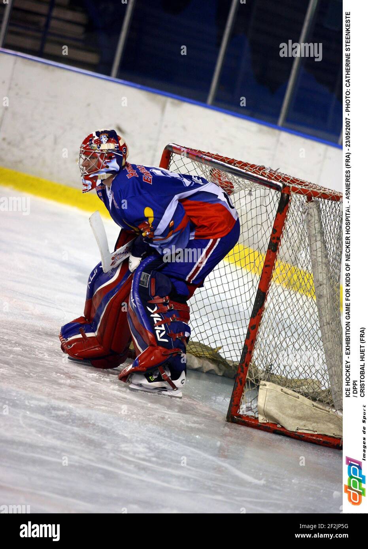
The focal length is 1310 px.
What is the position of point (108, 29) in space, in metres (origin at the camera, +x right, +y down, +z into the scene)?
(-0.91, -2.99, 15.91)

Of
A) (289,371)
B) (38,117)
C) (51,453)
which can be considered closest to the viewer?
(51,453)

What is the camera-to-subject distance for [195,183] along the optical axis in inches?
223

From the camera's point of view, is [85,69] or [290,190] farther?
[85,69]

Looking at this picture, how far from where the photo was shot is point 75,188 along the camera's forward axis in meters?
15.0

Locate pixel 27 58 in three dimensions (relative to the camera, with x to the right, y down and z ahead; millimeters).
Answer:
(-1737, -2404, 14555)

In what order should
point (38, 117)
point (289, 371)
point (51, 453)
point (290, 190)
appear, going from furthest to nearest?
point (38, 117) > point (289, 371) > point (290, 190) > point (51, 453)

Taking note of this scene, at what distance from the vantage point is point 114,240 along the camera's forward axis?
12.0m

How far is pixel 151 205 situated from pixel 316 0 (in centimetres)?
1078

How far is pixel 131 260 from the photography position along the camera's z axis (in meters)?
5.71

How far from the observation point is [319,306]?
19.5 ft

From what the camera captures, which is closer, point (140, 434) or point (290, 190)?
point (140, 434)

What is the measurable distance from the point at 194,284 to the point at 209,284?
5.40 meters

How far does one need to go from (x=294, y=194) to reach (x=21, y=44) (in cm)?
1047

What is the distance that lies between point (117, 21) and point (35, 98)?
1.82 metres

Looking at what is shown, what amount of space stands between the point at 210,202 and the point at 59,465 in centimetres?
222

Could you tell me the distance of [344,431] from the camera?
4367 millimetres

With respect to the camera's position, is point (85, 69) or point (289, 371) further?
point (85, 69)

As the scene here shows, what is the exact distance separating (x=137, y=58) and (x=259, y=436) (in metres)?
11.7

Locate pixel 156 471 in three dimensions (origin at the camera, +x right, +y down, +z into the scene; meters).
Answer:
(-0.08, 0.59, 3.91)

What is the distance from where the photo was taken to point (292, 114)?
16.8 meters

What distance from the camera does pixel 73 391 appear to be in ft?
16.1
